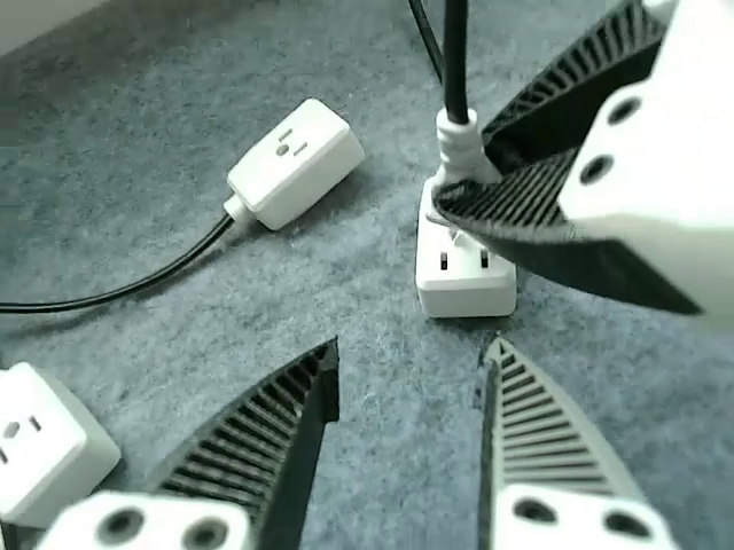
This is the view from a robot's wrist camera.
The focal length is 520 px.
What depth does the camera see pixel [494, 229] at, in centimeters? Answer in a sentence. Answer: The depth of pixel [494, 229] is 10.9 cm.
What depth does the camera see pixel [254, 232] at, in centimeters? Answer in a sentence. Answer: The depth of pixel [254, 232] is 20.5 cm.
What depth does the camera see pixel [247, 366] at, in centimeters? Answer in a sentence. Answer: The depth of pixel [247, 366] is 17.3 cm.
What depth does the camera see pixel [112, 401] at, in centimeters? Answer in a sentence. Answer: The depth of pixel [112, 401] is 17.6 cm.
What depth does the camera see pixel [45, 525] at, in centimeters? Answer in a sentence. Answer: The depth of pixel [45, 525] is 14.8 cm.
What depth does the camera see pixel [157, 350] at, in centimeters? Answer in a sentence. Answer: The depth of pixel [157, 350] is 18.4 cm.
